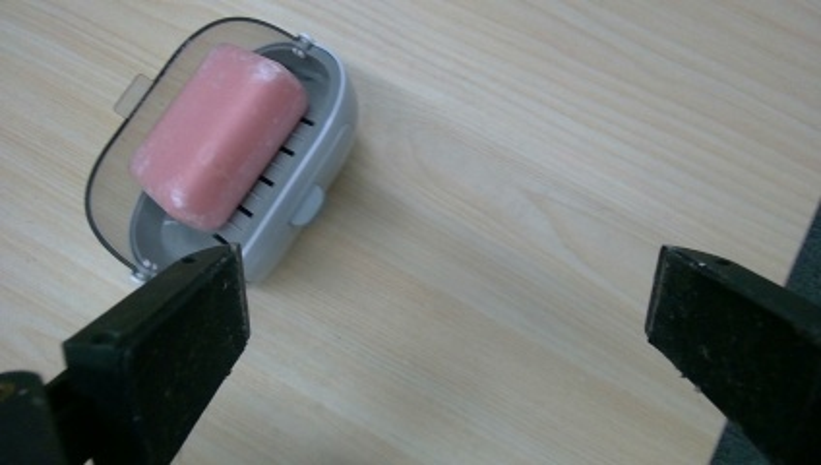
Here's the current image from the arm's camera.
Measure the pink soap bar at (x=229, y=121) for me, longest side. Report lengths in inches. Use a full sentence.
The span of the pink soap bar at (x=229, y=121) along its longest direction is 3.0 inches.
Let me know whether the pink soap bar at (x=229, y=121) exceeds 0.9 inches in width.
yes
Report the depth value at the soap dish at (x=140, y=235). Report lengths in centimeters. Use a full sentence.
The soap dish at (x=140, y=235) is at a depth of 19.0 centimeters.
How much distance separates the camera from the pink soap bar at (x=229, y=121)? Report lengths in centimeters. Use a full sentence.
From where the picture was taken, the pink soap bar at (x=229, y=121) is about 17.5 centimeters away.
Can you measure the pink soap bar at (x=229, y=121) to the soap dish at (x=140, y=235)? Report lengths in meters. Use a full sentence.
The pink soap bar at (x=229, y=121) and the soap dish at (x=140, y=235) sit about 0.069 meters from each other.
